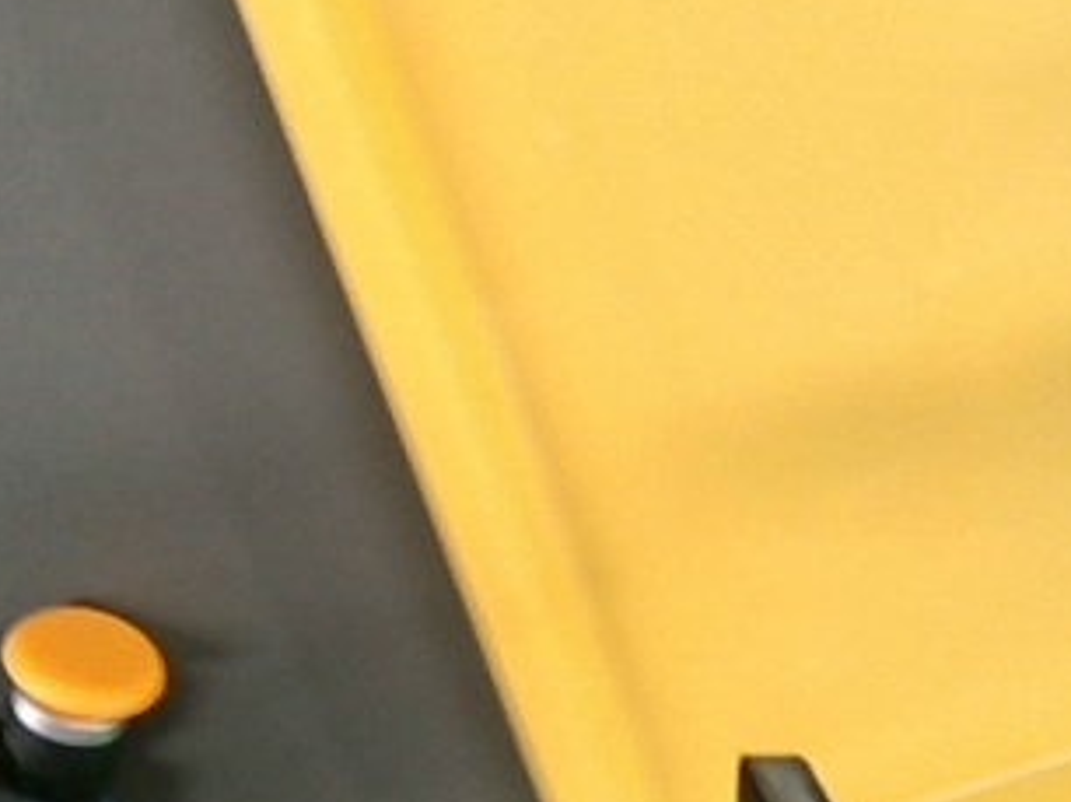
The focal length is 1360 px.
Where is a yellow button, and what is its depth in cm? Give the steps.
Location: (78, 656)
Edges: (12, 629), (156, 701)
Span in pixels = √((156 - 12)² + (701 - 629)²) = 161 px
Actual span ≈ 4.0 cm
Depth = focal length · actual span / span in pixels = 1360 · 4.0 / 161 = 33.8 cm
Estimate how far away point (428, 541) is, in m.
0.345
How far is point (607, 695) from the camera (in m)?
0.350
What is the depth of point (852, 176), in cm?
32.0
